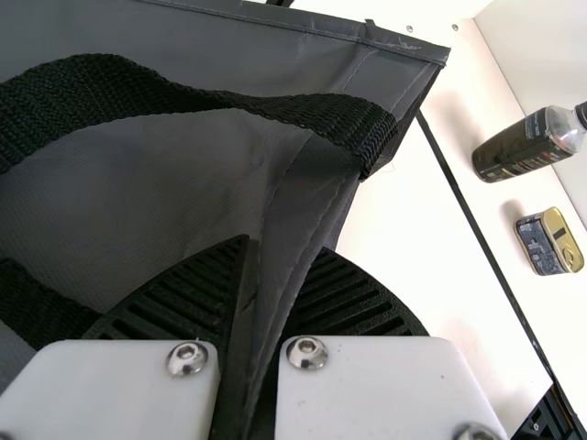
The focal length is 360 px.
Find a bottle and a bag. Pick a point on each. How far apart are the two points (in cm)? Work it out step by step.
Bottle: pixel (548, 137), depth ~ 45.7 cm
Bag: pixel (129, 183), depth ~ 20.0 cm
Difference in the image plane ~ 43.0 cm
Depth difference = 45.7 - 20.0 = 25.7 cm
Total distance = sqrt(difference in the image plane**2 + depth difference**2) = sqrt(43.0**2 + 25.7**2) = 50.1 cm
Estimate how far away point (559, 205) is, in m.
0.65
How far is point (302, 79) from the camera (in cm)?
24.9
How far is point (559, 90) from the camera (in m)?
0.64
